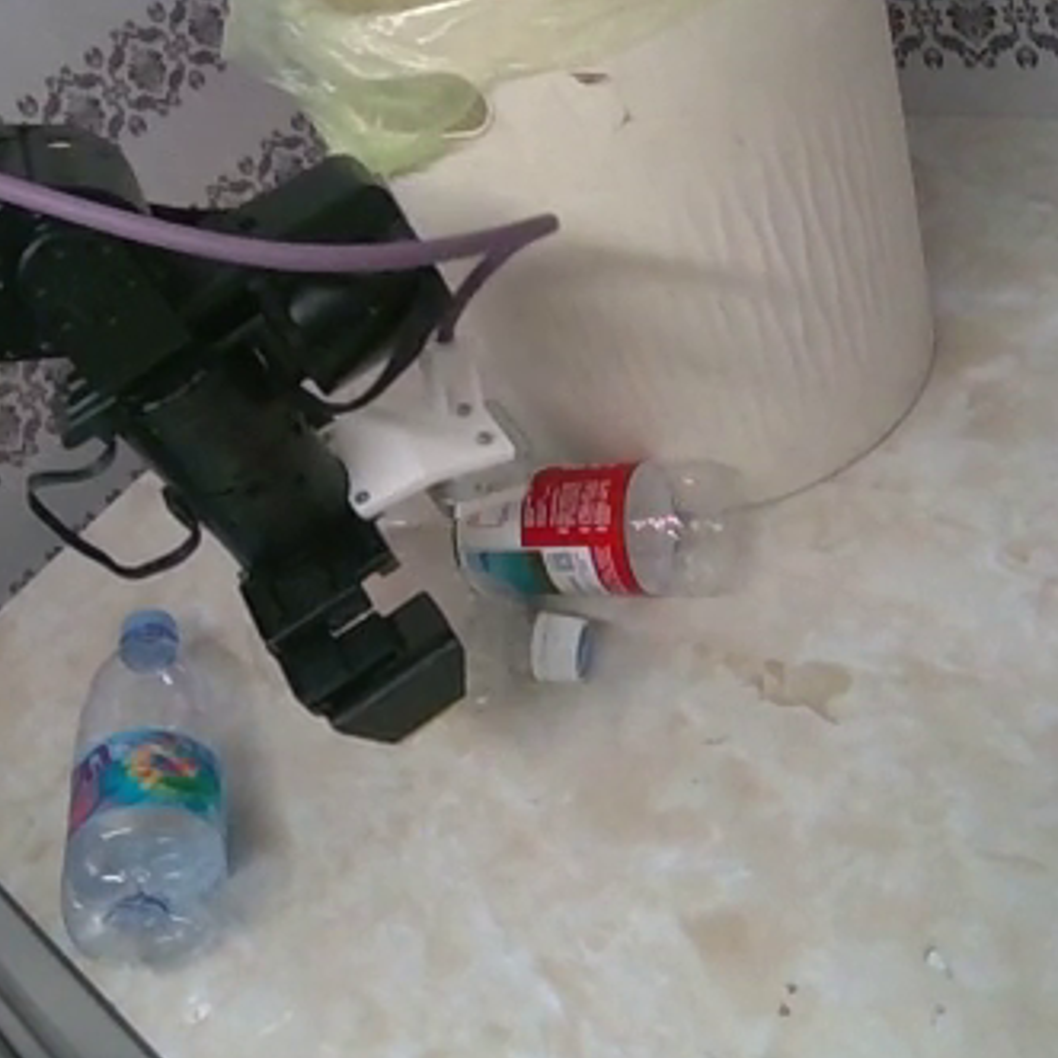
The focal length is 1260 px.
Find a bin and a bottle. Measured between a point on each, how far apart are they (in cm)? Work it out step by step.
Bin: at (679, 87), depth: about 47.2 cm
Bottle: at (145, 826), depth: about 54.1 cm
Offset in the image plane: about 37.2 cm
Depth offset = 54.1 - 47.2 = 6.9 cm
Straight-line distance = sqrt(offset in the image plane^2 + depth offset^2) = sqrt(37.2^2 + 6.9^2) = 37.8 cm
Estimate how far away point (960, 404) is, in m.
0.621
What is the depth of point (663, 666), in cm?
57.4
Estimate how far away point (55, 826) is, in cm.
65.5
